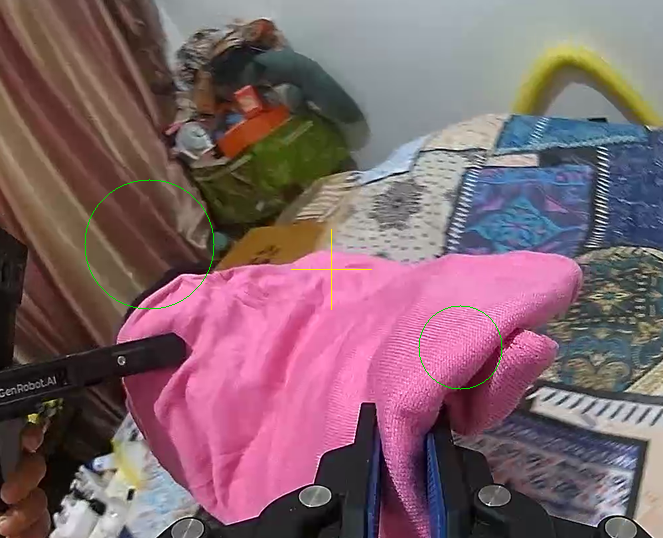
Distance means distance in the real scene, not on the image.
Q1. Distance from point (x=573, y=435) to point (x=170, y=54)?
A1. Close to 7.6 ft.

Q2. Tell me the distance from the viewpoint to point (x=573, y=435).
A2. Estimated at 0.7 ft.

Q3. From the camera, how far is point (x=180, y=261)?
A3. Close to 5.8 ft.

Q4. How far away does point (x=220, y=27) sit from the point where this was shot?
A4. Roughly 5.5 ft.

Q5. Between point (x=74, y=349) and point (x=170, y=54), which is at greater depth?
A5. My answer is point (x=170, y=54).

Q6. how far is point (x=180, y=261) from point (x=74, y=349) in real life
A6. Looks like 2.0 ft.

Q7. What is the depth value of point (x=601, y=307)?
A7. About 0.9 ft.

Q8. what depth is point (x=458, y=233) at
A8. The depth is 1.8 ft.

